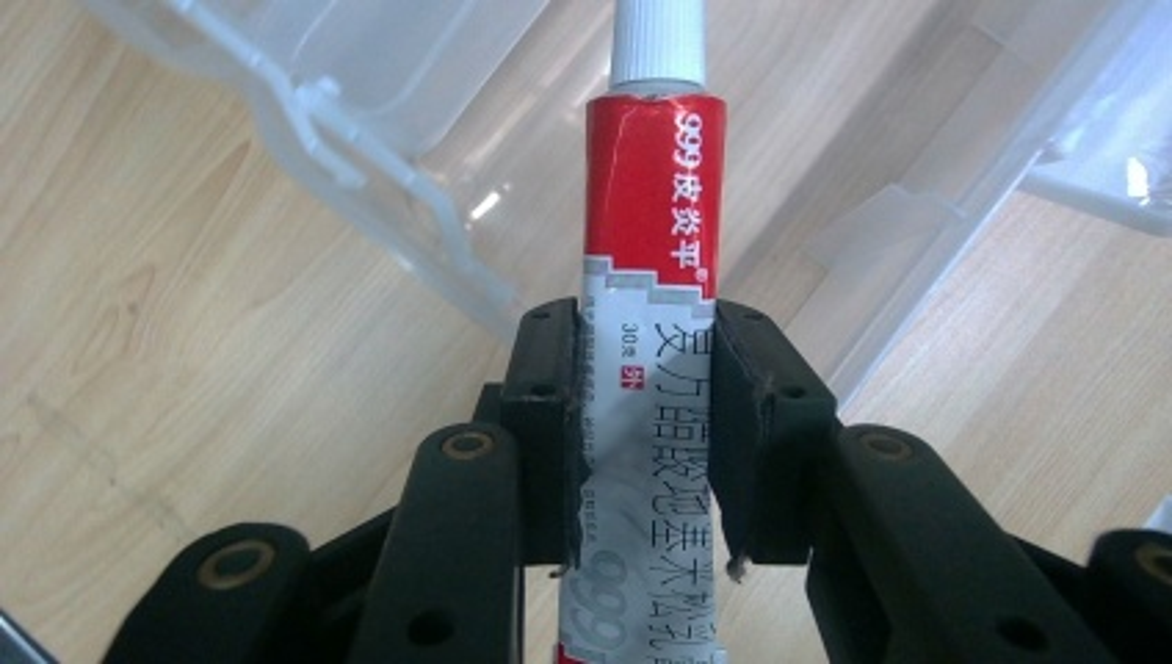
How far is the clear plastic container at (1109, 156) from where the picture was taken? Around 155 mm.
